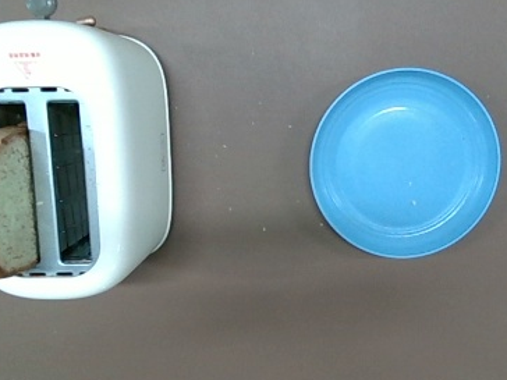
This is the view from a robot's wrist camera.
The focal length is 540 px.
Q1. Left or right: which direction should I push the toaster to widen its gap from the photo's centre line?
A1. left

Q2. If this photo were flipped top-to-bottom, on which side of centre would the toaster be: right or left?
A2. left

